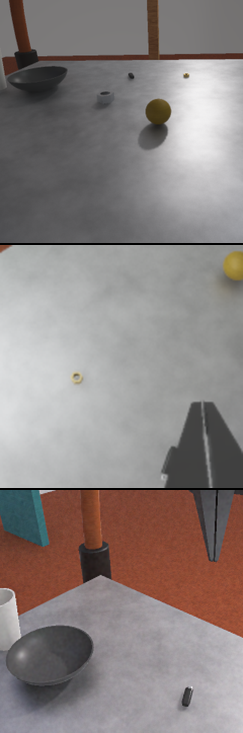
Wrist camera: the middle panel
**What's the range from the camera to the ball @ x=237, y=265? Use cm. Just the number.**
42.5

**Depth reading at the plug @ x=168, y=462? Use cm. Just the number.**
35.8

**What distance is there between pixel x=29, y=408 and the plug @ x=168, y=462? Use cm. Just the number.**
16.7

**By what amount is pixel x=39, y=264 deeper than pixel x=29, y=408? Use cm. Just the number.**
7.6

